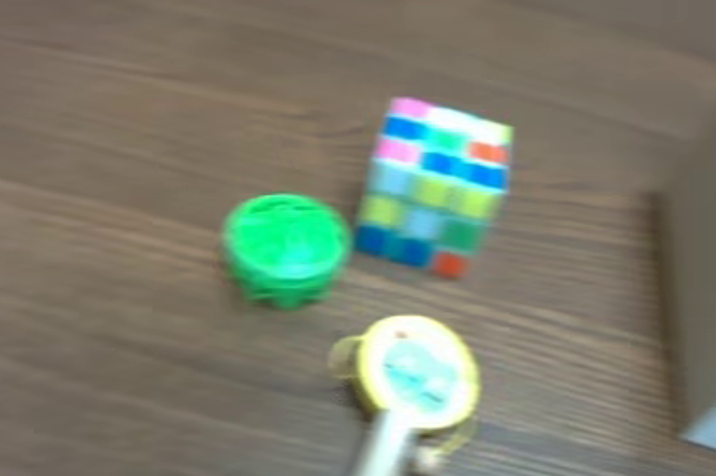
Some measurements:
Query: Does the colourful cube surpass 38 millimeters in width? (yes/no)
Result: Yes.
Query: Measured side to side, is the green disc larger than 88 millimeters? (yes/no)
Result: No.
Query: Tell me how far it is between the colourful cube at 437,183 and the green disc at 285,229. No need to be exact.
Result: 70 millimeters.
